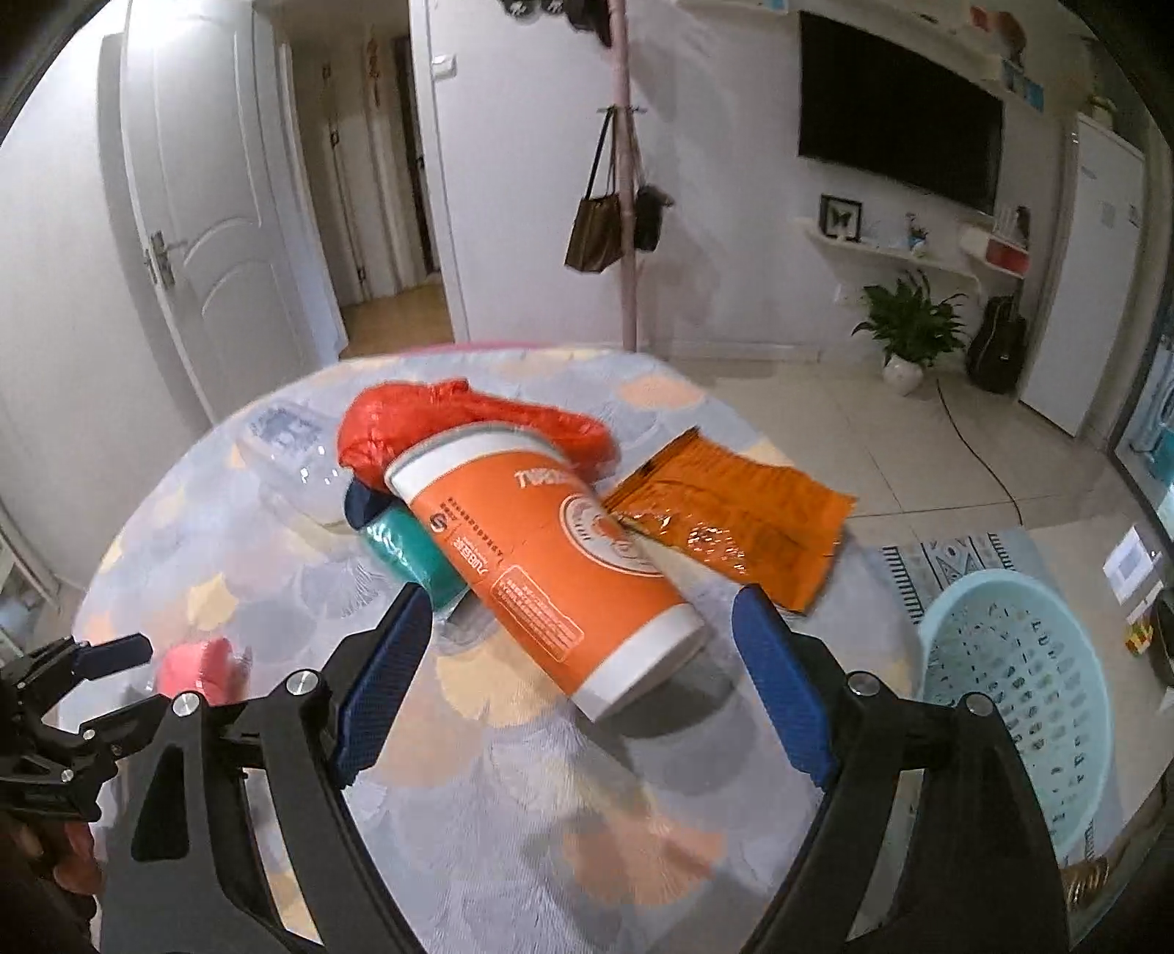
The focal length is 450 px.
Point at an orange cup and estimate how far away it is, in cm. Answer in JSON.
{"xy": [560, 574], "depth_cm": 13.7}
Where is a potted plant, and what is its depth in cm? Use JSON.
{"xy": [919, 329], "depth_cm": 133.0}
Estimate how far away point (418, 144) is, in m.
2.39
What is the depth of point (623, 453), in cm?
25.9
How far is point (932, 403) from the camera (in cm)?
152.2
